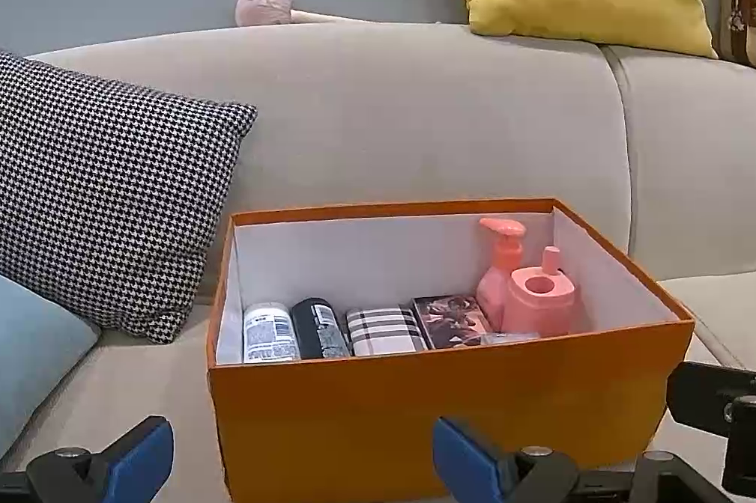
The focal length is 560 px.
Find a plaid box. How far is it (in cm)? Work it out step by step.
Location: (384, 331)
Opposite edges: (347, 335), (418, 327)
Apparent span = sqrt((418 - 347)^2 + (335 - 327)^2) = 71 px
True span: about 6.0 cm
Depth = focal length * true span / apparent span = 560 * 6.0 / 71 = 47.3 cm
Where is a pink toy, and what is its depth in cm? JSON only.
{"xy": [267, 6], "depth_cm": 66.6}
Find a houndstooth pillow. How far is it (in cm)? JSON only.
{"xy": [29, 183], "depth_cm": 48.2}
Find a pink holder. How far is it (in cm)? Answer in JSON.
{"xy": [539, 302], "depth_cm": 39.8}
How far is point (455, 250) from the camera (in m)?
0.474
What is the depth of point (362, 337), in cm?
45.3
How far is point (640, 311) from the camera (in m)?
0.339
